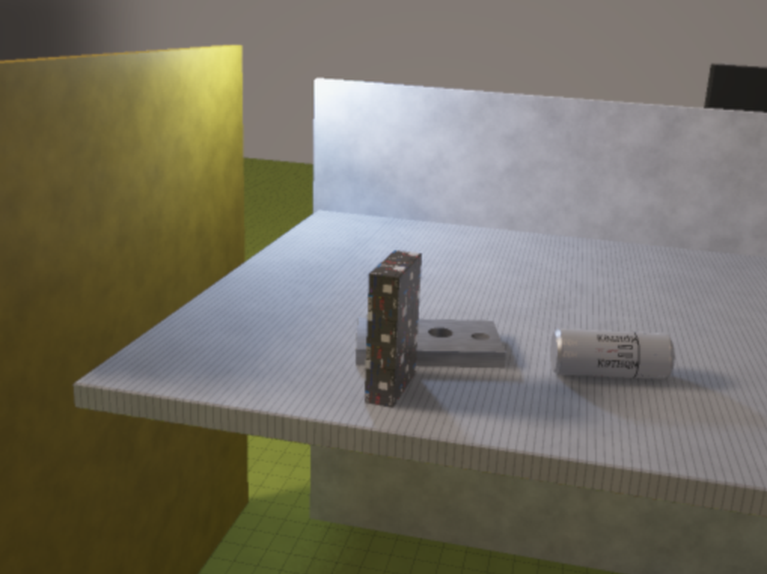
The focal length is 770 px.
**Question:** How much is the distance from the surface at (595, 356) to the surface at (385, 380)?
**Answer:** Roughly 24.6 cm.

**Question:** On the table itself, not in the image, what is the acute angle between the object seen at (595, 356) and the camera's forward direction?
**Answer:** Roughly 88 deg.

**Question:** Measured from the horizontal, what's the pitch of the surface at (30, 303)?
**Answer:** Roughly 90 deg.

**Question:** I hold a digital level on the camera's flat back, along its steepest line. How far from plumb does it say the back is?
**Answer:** Roughly 20 deg.

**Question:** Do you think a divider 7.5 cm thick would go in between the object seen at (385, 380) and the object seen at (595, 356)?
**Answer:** Yes.

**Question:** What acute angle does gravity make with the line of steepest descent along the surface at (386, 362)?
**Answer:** Roughly 0 deg.

